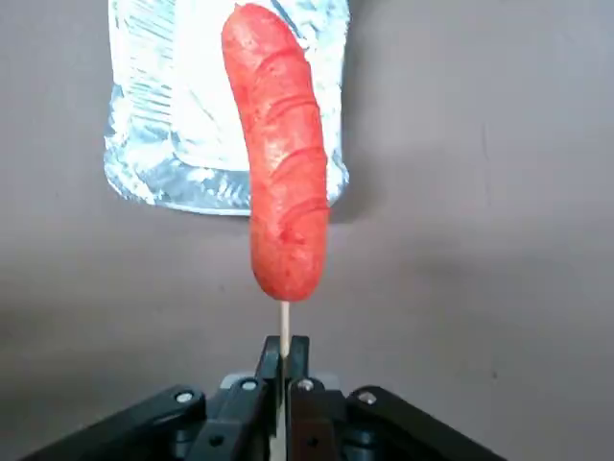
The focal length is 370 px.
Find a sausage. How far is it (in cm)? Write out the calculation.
Position in the image: (277, 153)
Edges: (247, 156), (322, 145)
Span in pixels = sqrt((322 - 247)^2 + (156 - 145)^2) = 76 px
Real span ≈ 2.4 cm
Distance = focal length * real span / span in pixels = 370 * 2.4 / 76 = 11.7 cm
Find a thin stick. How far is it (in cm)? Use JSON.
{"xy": [286, 322], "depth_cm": 14.3}
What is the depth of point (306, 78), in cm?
11.4
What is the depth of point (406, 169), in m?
0.275
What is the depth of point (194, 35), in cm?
24.9
